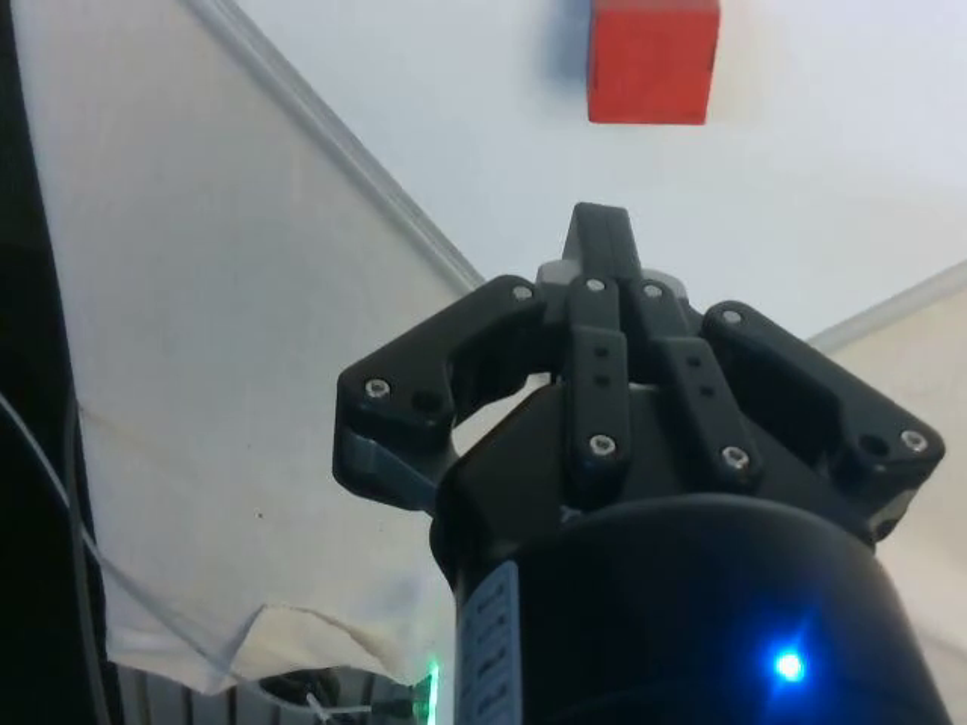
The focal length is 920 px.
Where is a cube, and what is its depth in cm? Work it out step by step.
Pixel: (653, 62)
Edges: (591, 61), (713, 61)
Size in pixels = 713 − 591 = 122 px
Real size ≈ 4.8 cm
Depth = focal length × real size / size in pixels = 920 × 4.8 / 122 = 36.2 cm
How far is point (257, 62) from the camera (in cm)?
44.3
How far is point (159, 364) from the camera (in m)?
0.577
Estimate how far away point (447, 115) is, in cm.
45.6
